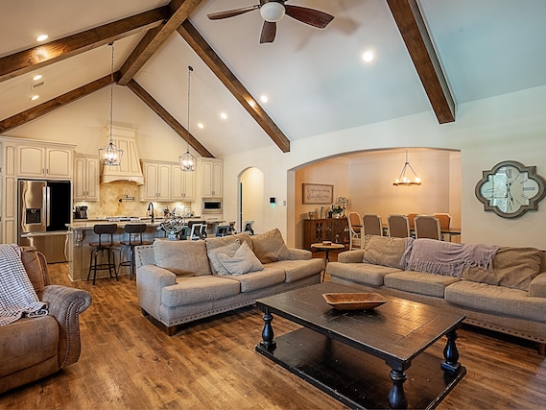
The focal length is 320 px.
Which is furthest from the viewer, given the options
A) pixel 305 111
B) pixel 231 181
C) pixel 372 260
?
pixel 231 181

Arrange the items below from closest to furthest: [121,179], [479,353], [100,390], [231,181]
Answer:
[100,390], [479,353], [121,179], [231,181]

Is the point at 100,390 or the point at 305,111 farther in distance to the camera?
the point at 305,111

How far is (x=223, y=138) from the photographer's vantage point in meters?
8.83

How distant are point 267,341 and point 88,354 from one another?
1609mm

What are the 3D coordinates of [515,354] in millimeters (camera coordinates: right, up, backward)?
(2198, -1355, -2893)

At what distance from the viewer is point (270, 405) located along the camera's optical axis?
2145 mm

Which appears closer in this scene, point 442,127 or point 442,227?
point 442,127

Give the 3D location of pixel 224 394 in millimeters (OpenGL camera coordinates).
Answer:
(-350, -1349, -2277)

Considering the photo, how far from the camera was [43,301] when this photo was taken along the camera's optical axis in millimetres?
2571

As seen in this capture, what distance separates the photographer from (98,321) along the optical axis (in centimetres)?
366

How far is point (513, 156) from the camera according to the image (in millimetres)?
4345

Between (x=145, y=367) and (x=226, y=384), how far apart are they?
76 cm

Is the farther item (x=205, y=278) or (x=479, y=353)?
(x=205, y=278)

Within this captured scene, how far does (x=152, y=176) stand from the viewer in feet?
28.7

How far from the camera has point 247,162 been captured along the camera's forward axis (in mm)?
8850

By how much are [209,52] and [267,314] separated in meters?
5.00

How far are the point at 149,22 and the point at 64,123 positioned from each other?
4.11 meters

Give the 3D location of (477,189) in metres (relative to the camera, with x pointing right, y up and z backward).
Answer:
(2.98, 0.23, -4.66)

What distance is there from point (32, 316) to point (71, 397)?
664mm

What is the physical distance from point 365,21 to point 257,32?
5.72 ft

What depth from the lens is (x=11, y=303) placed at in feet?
8.11

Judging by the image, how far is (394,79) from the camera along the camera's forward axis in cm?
481
